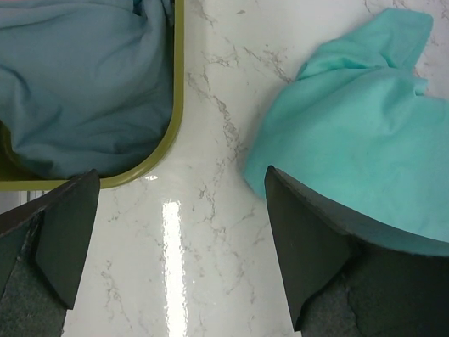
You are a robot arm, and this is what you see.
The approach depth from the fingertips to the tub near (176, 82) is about 140 mm.
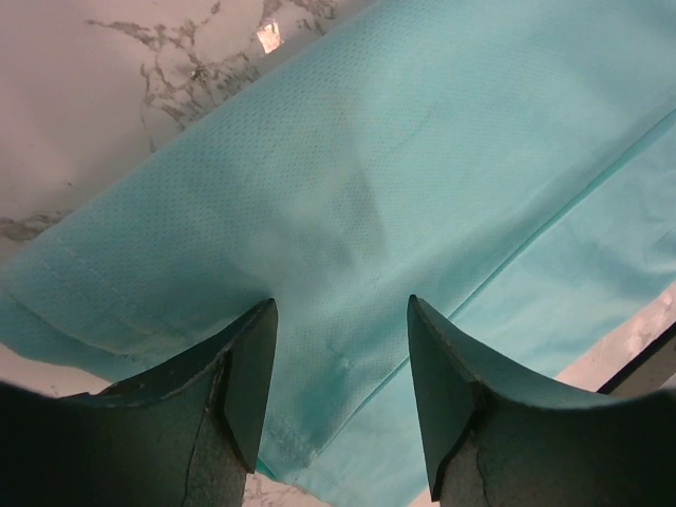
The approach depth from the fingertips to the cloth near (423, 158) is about 48 mm.
